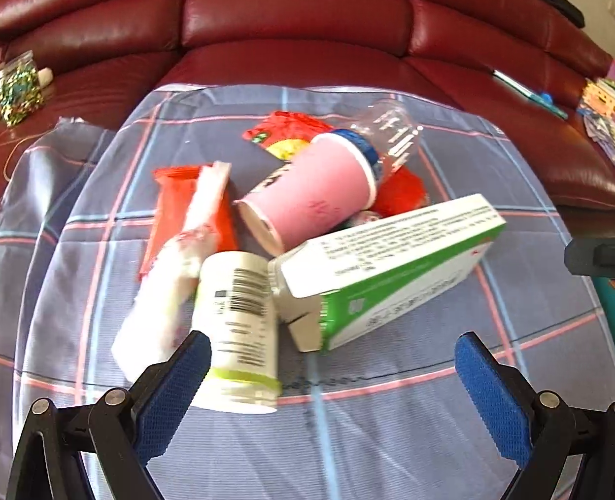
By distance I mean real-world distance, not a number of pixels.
Question: How far are point x=245, y=255 and point x=286, y=271 from each other? Tell me briefly.
Answer: Approximately 0.034 m.

Question: How far are point x=126, y=82 and point x=238, y=77 from each other? Tell me briefly.
Answer: Approximately 0.262 m.

Question: How far are point x=159, y=378 and point x=107, y=72 from each other? Tell me briefly.
Answer: Approximately 0.795 m.

Question: From where the camera sits, does point x=531, y=190 lie nearer than point x=126, y=82?
Answer: Yes

Question: Checking: how far is point x=159, y=378 from my camera right now? Tell me briefly.
Answer: The depth is 0.077 m.

Question: how about point x=286, y=271, is it farther than 0.06 m from the camera
Answer: Yes

